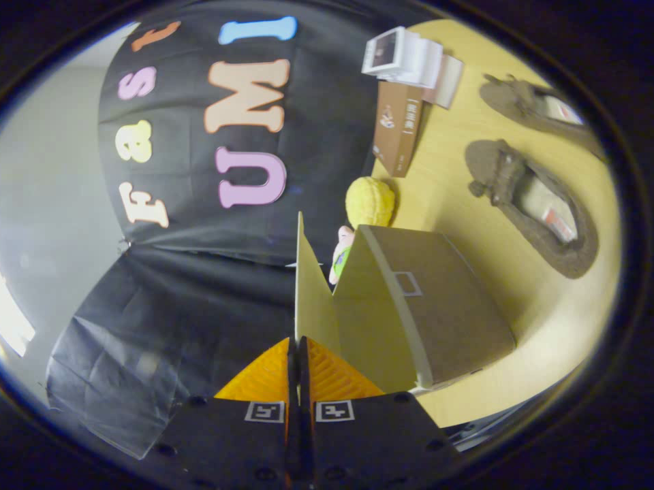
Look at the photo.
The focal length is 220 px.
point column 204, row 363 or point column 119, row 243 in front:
Point column 204, row 363
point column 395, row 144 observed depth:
47.5 centimetres
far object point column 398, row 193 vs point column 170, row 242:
Point column 170, row 242
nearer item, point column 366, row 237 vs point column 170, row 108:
Point column 366, row 237
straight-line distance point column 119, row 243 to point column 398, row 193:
167.0 centimetres
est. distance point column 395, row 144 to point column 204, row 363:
95.5 centimetres
